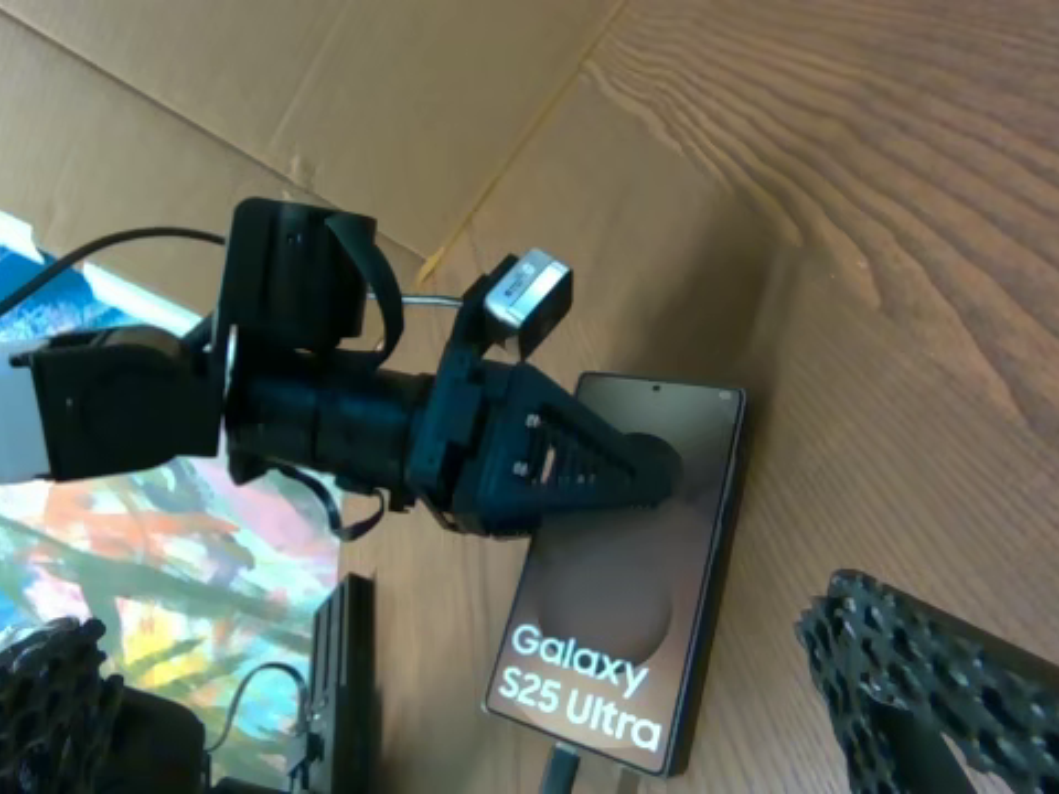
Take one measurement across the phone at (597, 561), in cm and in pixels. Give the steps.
True size ≈ 8.4 cm
Edges: (531, 549), (719, 586)
Size in the image = √((719 − 531)² + (586 − 549)²) = 192 px
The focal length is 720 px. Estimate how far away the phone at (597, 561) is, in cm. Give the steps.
Depth = focal length × true size / size in the image = 720 × 8.4 / 192 = 31.5 cm
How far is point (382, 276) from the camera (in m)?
0.32
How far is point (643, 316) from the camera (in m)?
0.42
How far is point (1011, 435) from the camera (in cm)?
21.7
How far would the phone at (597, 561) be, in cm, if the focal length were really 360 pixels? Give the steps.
Depth = focal length × true size / size in the image = 360 × 8.4 / 192 = 15.8 cm
